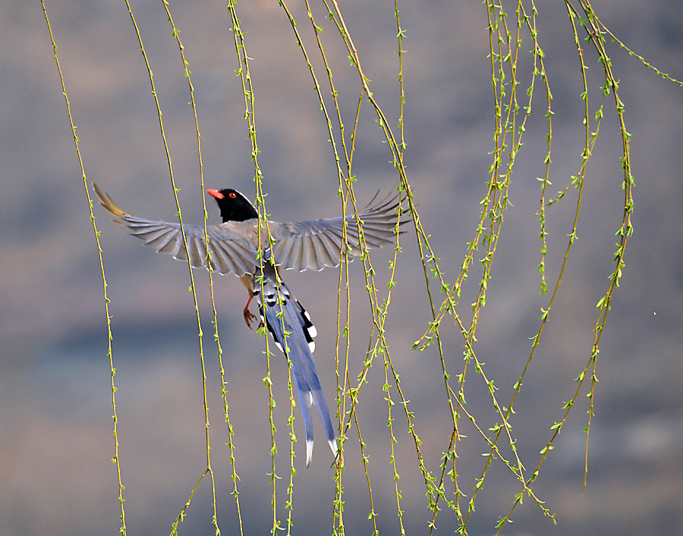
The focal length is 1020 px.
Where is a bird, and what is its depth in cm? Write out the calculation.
Pixel: (268, 267)
Opposite edges: (92, 185), (336, 440)
Apparent size = sqrt((336 - 92)^2 + (440 - 185)^2) = 353 px
Actual size: about 62.0 cm
Depth = focal length * actual size / apparent size = 1020 * 62.0 / 353 = 179.2 cm
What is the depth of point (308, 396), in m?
1.630
